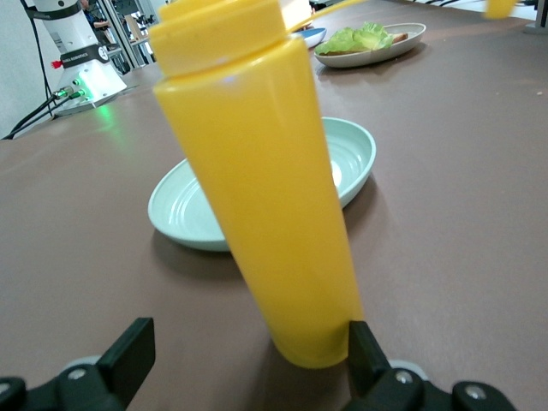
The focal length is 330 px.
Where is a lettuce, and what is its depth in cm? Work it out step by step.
Location: (370, 38)
Endpoints: (324, 42), (388, 34)
Size in pixels = √((388 - 324)² + (42 - 34)²) = 64 px
Physical size ≈ 11.0 cm
Distance = focal length · physical size / size in pixels = 330 · 11.0 / 64 = 56.7 cm
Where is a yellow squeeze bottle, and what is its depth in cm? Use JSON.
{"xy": [236, 92], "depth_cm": 8.0}
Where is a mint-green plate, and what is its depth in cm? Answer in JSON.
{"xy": [181, 214], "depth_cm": 28.6}
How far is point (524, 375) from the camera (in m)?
0.131
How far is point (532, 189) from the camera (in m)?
0.214
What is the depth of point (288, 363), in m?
0.161
